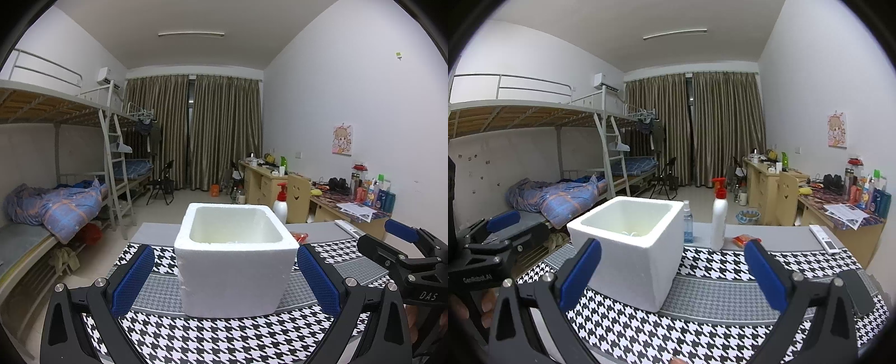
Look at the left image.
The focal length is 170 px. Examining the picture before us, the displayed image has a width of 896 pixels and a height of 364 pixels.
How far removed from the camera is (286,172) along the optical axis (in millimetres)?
2330

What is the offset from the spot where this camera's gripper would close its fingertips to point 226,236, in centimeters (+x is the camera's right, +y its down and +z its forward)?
(0.1, 5.7, 25.1)

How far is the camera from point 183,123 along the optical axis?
357.8cm

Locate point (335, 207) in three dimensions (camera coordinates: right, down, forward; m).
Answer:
(0.688, 0.077, 0.925)

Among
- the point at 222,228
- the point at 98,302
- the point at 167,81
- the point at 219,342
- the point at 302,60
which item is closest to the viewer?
the point at 98,302

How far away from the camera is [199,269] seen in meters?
0.217

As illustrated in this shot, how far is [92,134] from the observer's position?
91.66 inches

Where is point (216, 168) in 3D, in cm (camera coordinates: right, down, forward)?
(-21.8, -60.5, 393.0)

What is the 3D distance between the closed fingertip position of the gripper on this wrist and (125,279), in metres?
0.080

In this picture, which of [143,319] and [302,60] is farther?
[302,60]

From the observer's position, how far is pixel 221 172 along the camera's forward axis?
3.953 meters

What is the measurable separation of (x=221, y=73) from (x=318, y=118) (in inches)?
109.34

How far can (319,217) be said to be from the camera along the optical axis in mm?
1086

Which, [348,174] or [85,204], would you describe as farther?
[348,174]

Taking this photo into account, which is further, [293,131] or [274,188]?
[293,131]

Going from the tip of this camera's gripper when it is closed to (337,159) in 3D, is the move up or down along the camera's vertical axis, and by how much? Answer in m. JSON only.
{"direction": "up", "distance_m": 0.411}

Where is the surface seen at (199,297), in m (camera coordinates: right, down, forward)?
(-0.040, 0.159, 0.234)

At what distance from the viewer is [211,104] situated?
11.584 ft

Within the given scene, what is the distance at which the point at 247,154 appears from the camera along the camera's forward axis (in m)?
3.943

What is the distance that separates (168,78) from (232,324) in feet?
14.476

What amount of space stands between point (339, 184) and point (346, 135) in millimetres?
539

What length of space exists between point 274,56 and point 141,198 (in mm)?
4090

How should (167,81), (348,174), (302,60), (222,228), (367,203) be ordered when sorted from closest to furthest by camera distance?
(222,228) → (367,203) → (348,174) → (302,60) → (167,81)

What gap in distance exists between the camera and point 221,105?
3561 mm

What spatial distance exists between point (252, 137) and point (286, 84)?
5.141ft

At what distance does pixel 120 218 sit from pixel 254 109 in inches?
140.50

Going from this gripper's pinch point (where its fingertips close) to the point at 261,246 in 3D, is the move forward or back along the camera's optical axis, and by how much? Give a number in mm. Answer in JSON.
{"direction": "forward", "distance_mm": 91}
